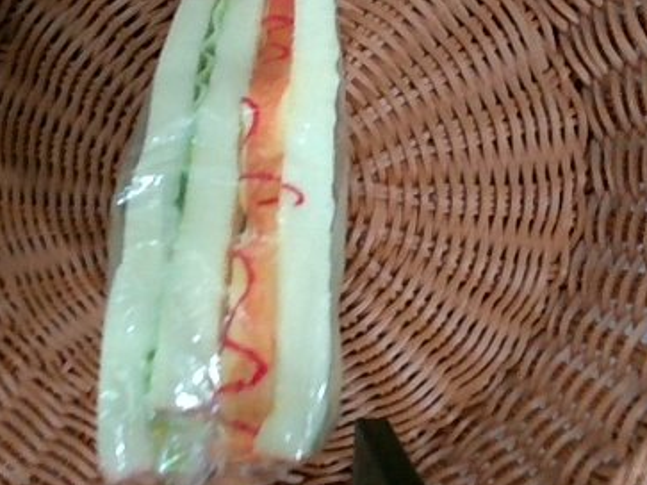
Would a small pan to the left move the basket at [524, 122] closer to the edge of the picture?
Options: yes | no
yes
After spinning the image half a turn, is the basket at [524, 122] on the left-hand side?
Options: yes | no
yes
